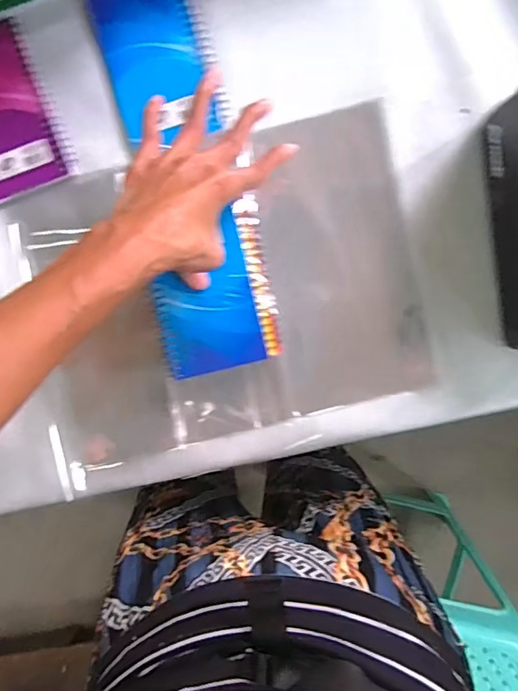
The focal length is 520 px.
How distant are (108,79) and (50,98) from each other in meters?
0.053

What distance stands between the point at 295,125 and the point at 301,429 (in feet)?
0.884

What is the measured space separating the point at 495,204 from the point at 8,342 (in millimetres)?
415

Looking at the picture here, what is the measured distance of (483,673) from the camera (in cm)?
74.3

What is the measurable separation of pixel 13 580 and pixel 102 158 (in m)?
1.488

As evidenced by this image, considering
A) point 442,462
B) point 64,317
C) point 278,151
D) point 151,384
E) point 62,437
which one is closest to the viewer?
point 64,317

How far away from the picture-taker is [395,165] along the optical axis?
0.482m

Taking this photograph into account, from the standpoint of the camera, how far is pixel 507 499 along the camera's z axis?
153.5 centimetres

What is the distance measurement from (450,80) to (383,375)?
0.858 ft

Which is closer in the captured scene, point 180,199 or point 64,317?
point 64,317

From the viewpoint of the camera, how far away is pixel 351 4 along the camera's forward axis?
0.484 metres

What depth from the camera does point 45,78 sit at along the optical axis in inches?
18.49

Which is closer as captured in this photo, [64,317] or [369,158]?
[64,317]

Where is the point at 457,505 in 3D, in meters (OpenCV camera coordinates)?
(0.633, 0.514, 1.617)

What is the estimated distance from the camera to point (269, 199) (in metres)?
0.474

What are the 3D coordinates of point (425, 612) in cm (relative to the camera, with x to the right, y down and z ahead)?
(13.2, 21.2, 39.1)

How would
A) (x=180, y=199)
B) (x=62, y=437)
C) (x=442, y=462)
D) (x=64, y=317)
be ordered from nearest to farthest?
(x=64, y=317) → (x=180, y=199) → (x=62, y=437) → (x=442, y=462)

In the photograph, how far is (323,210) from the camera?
48.2 centimetres

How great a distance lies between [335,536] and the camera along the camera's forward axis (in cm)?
48.4

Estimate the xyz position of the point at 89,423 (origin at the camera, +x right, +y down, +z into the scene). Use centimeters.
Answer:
(-15.9, 7.5, 47.7)

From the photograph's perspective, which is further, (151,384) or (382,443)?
(382,443)

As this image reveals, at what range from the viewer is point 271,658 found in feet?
1.010

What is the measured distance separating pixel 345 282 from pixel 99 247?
0.243 m
